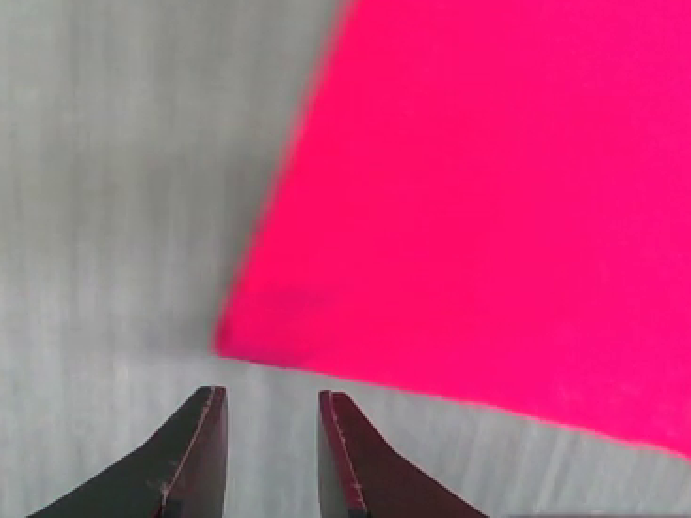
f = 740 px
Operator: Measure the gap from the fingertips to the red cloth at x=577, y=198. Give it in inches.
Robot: 3.9in
